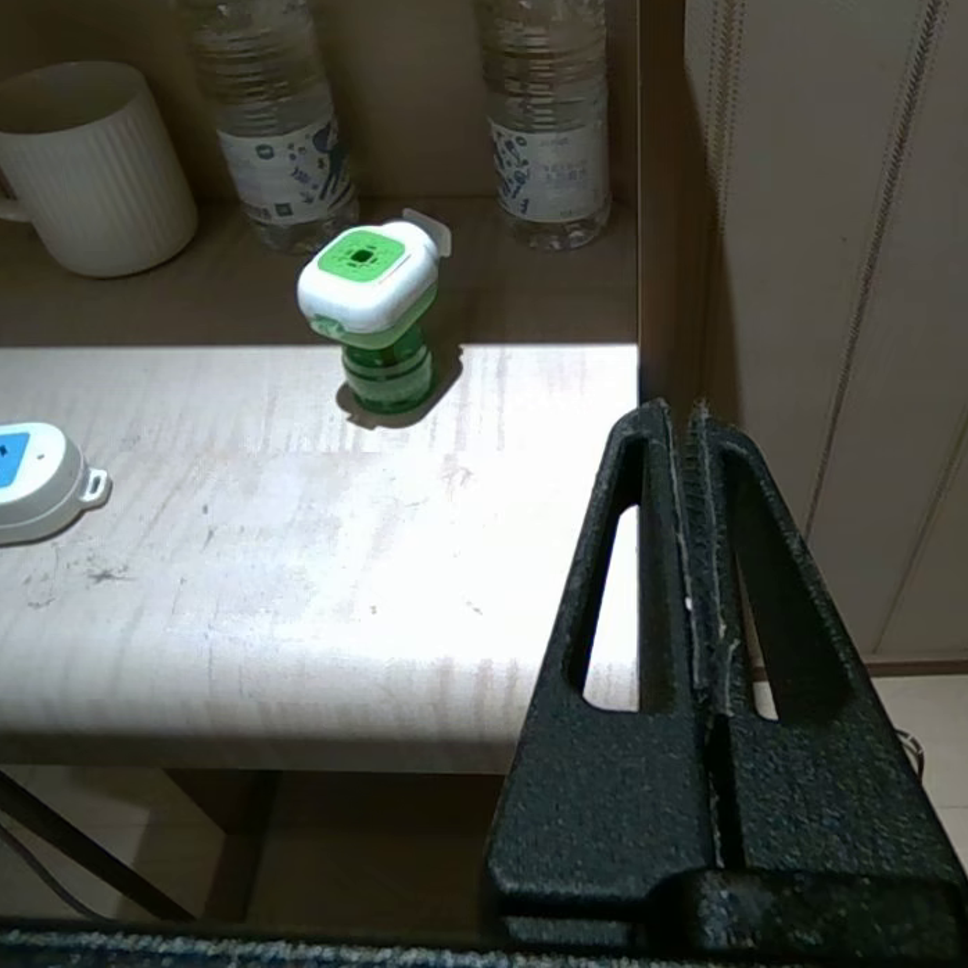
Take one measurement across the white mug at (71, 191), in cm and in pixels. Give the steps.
Real size ~ 12.0 cm
Edge pixels: (24, 73), (106, 276)
Apparent size = sqrt((106 - 24)**2 + (276 - 73)**2) = 219 px
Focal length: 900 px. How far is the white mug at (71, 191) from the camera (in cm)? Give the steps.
Depth = focal length * real size / apparent size = 900 * 12.0 / 219 = 49.3 cm
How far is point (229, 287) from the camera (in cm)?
50.5
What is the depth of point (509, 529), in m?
0.382
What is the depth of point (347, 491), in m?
0.404
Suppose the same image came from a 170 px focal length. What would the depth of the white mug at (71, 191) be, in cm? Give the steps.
Depth = focal length * real size / apparent size = 170 * 12.0 / 219 = 9.3 cm
